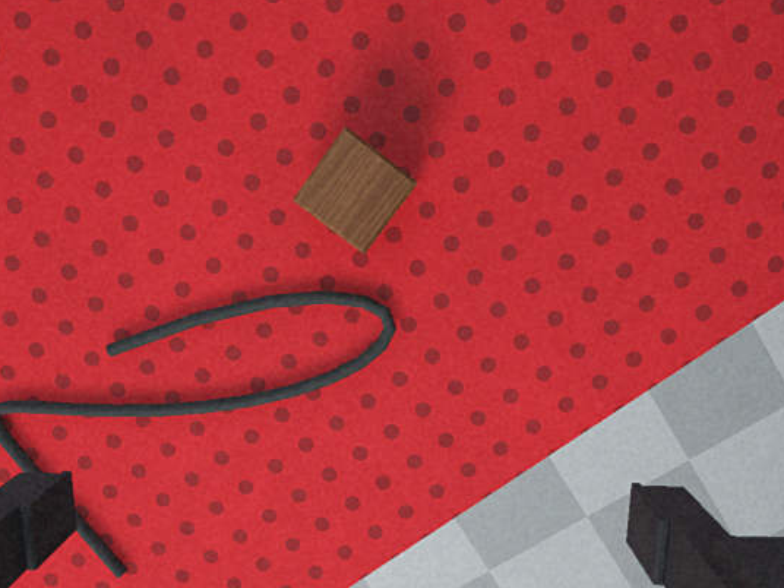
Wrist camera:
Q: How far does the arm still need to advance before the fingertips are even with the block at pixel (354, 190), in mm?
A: It's 110 millimetres.
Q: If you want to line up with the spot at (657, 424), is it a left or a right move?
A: Hmm, right.
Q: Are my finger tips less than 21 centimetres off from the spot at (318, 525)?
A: yes
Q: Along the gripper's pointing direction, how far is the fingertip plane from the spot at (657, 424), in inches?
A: Still 5.5 inches.
